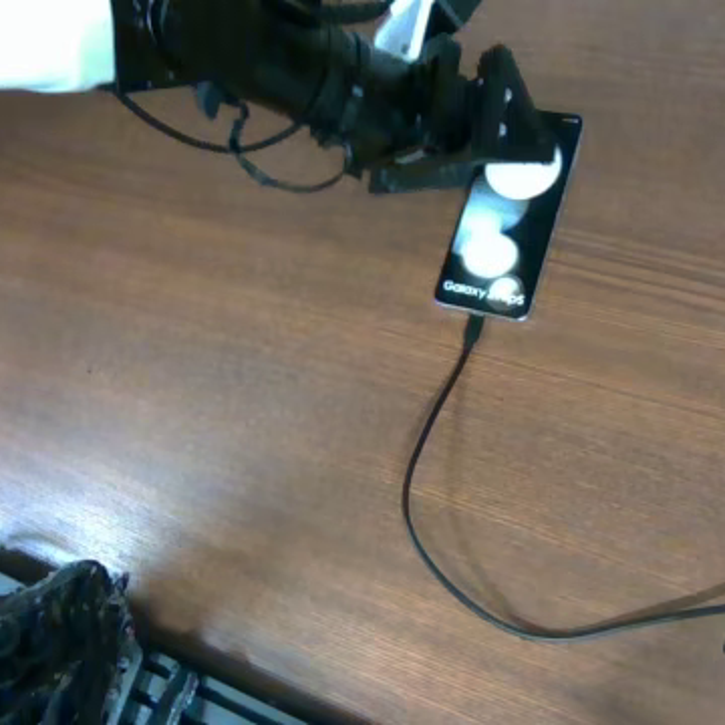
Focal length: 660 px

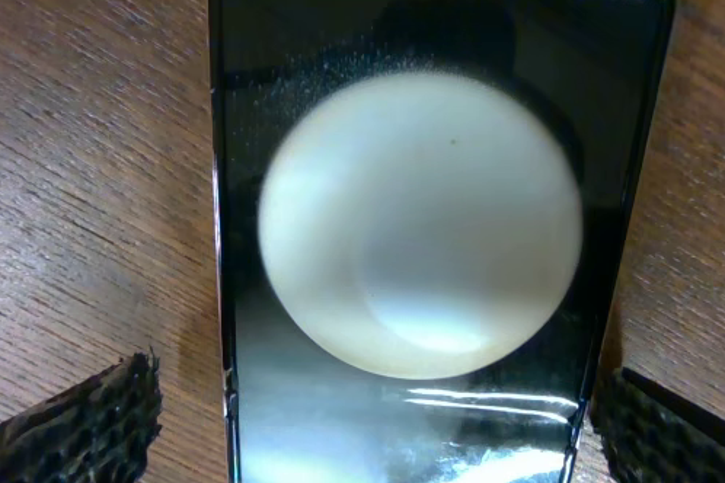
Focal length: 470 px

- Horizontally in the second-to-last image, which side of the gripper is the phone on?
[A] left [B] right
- B
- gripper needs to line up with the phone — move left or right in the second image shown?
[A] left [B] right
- B
